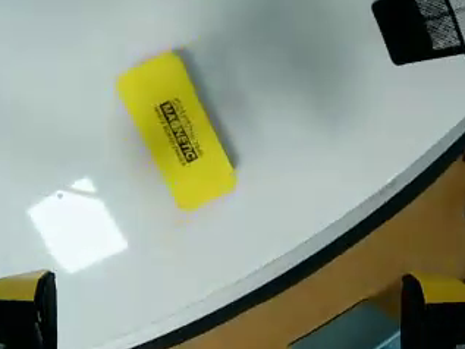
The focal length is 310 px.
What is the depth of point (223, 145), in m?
0.249
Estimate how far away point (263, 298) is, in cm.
27.5
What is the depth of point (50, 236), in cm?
22.1
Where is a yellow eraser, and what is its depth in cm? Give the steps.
Position in the image: (157, 93)
Endpoints: (144, 64), (211, 199)
Size in pixels = sqrt((211 - 144)^2 + (199 - 64)^2) = 151 px
Real size: about 10.8 cm
Depth = focal length * real size / size in pixels = 310 * 10.8 / 151 = 22.2 cm
